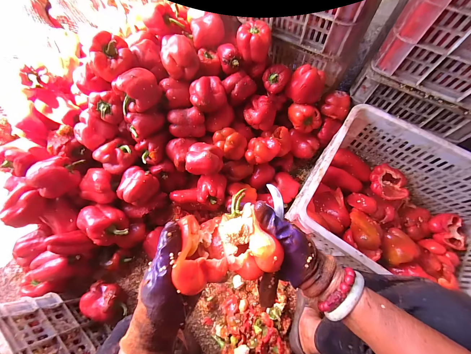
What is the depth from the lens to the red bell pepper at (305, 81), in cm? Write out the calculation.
Edge pixels: (305, 64), (305, 104)
Physical span parallel to the image plane ≈ 11.8 cm
Apparent span = 104 - 64 = 40 px
Focal length ≈ 220 px
Distance from the camera = focal length × physical span / apparent span = 220 × 11.8 / 40 = 64.9 cm
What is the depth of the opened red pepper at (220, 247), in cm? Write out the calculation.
Edge pixels: (176, 257), (283, 257)
Physical span parallel to the image plane ≈ 14.2 cm
Apparent span = 283 - 176 = 107 px
Distance from the camera = focal length × physical span / apparent span = 220 × 14.2 / 107 = 29.2 cm
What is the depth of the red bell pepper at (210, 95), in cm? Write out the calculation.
Edge pixels: (189, 94), (226, 95)
Physical span parallel to the image plane ≈ 10.3 cm
Apparent span = √((226 - 189)² + (95 - 94)²) = 37 px
Distance from the camera = focal length × physical span / apparent span = 220 × 10.3 / 37 = 61.2 cm
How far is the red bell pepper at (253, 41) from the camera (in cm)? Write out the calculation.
Edge pixels: (255, 20), (255, 63)
Physical span parallel to the image plane ≈ 12.2 cm
Apparent span = 63 - 20 = 43 px
Distance from the camera = focal length × physical span / apparent span = 220 × 12.2 / 43 = 62.4 cm
